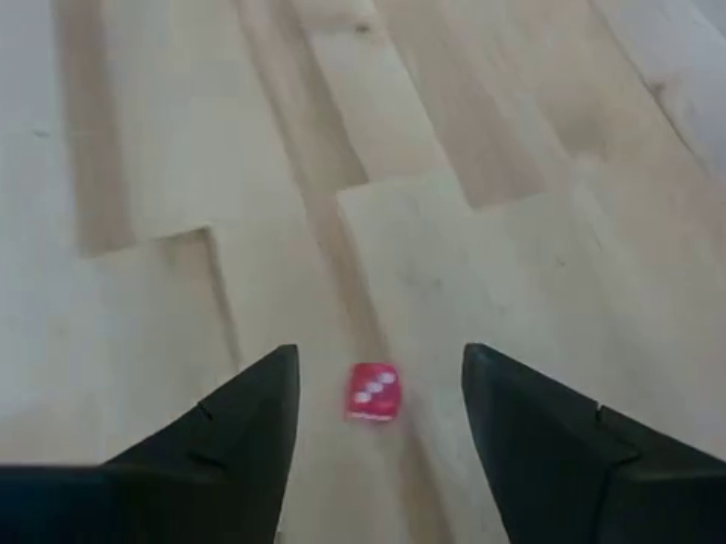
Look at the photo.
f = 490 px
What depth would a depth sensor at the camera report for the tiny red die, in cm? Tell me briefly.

Depth: 13 cm.

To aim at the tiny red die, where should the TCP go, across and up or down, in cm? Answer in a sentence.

Jog 0 cm left and 2 cm down.

